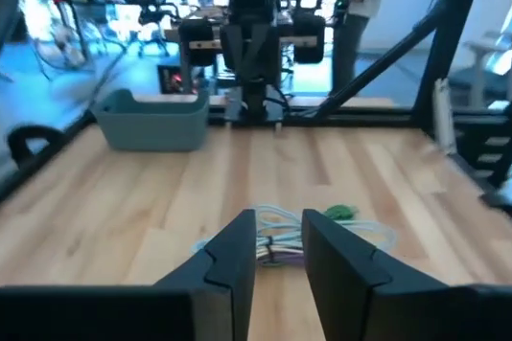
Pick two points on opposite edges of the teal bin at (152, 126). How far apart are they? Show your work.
True span ≈ 19.7 cm
Edges: (97, 120), (206, 120)
Span in the image = 206 - 97 = 109 px
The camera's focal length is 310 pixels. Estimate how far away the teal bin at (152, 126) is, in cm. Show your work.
Depth = focal length * true span / span in the image = 310 * 19.7 / 109 = 56.0 cm
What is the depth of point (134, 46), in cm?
443.7
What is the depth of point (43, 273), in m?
0.358
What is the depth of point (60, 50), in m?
4.101
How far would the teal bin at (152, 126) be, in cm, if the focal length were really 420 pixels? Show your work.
Depth = focal length * true span / span in the image = 420 * 19.7 / 109 = 75.9 cm
